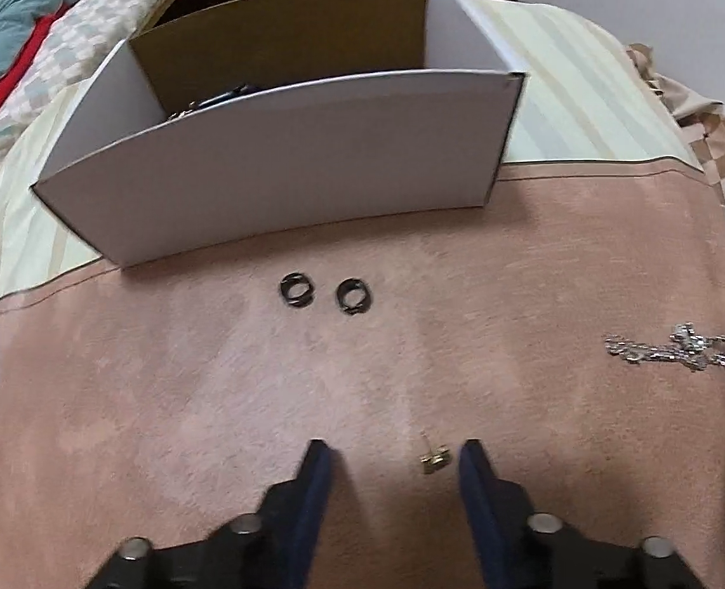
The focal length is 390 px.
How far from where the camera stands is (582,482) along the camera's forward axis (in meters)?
0.109

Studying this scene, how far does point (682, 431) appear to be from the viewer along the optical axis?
0.111 m

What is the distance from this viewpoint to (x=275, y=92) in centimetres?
10.2

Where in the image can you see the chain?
(670, 352)

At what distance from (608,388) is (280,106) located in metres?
0.150

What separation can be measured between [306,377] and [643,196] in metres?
0.191

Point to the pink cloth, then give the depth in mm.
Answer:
(200,400), 135 mm

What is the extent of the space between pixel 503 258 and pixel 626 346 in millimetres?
64

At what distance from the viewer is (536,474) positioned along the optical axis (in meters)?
0.113

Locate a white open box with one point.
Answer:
(277, 171)

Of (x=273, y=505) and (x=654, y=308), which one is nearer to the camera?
(x=273, y=505)

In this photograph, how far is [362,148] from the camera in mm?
128

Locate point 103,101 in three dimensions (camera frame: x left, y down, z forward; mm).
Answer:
(131, -102, 146)

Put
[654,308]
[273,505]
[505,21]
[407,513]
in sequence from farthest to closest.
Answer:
1. [505,21]
2. [654,308]
3. [407,513]
4. [273,505]

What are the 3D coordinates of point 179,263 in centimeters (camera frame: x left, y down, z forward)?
(8.3, -1.6, 16.4)

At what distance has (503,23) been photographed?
0.819 ft

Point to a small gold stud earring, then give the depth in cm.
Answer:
(433, 461), 11.8 cm

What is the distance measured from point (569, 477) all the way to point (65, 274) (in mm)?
258

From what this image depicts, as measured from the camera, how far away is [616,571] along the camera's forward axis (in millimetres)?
51

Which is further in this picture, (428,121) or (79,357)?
(79,357)

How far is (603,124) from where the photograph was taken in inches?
7.51
